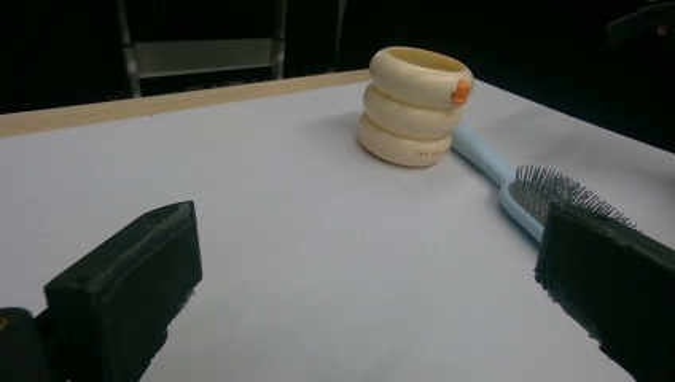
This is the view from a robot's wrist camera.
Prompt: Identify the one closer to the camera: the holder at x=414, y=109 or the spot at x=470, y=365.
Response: spot at x=470, y=365

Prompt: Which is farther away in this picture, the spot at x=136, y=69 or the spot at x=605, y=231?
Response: spot at x=136, y=69

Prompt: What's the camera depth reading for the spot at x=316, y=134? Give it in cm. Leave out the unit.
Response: 38.6

